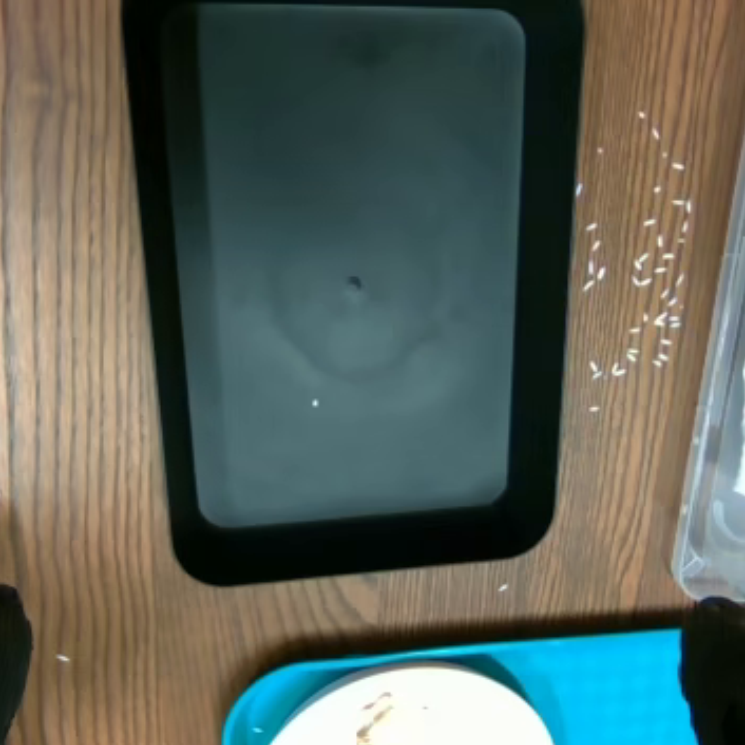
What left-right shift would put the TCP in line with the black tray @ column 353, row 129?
3mm left
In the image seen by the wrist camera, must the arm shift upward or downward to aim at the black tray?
Up
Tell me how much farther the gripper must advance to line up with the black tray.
264mm
